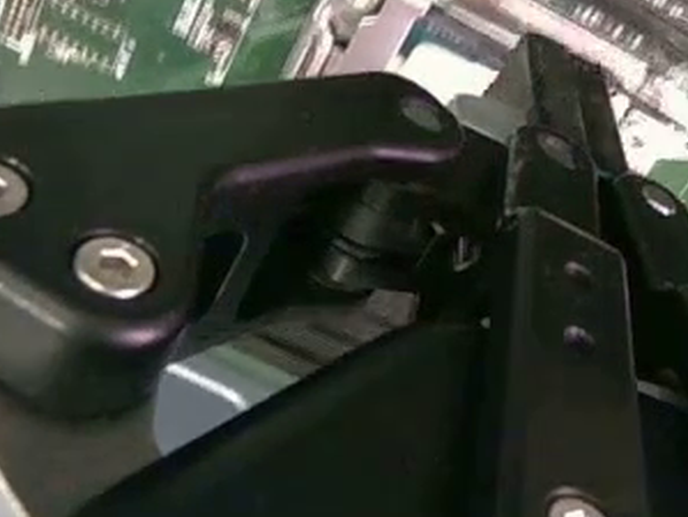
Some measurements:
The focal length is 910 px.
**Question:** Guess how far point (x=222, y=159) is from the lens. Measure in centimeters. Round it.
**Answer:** 9 centimeters

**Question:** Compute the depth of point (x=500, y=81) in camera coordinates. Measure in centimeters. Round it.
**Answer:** 15 centimeters

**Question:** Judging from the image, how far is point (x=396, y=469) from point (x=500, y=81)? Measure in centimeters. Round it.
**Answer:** 9 centimeters

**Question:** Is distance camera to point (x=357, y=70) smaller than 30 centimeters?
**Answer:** yes

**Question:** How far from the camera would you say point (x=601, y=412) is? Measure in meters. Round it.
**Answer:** 0.08 meters

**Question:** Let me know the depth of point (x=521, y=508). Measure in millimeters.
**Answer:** 64 millimeters

